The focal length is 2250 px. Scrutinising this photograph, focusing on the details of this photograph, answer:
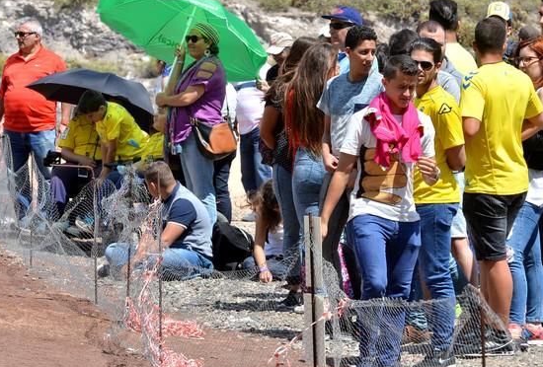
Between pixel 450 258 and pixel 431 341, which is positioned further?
pixel 450 258

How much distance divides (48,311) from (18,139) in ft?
24.7

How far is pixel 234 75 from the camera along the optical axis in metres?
19.3

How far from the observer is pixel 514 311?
42.7 ft

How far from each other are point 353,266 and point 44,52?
9013mm

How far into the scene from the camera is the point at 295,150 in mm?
14114

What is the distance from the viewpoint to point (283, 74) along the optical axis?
14665mm

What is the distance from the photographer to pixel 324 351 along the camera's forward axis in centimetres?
1046

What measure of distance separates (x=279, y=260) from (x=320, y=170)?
11.1ft

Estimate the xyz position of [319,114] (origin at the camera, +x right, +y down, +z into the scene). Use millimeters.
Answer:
(295, -423, 13867)

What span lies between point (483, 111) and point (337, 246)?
1.63m

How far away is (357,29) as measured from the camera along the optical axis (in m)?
12.8

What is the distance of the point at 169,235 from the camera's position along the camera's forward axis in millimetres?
16998

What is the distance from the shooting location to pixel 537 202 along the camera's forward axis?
1325cm

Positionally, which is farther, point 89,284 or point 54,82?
point 54,82

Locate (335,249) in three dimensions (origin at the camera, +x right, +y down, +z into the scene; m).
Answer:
(0.38, 0.39, 13.51)

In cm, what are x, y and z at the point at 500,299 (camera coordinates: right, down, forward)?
(126, 64, 1236)

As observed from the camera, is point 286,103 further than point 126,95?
No

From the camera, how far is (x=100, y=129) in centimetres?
2029

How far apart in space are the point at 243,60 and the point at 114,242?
11.2 feet

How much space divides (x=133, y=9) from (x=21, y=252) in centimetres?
251

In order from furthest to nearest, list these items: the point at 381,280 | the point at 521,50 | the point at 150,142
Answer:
1. the point at 150,142
2. the point at 521,50
3. the point at 381,280

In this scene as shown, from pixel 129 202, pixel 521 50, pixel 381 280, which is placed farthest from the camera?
pixel 129 202
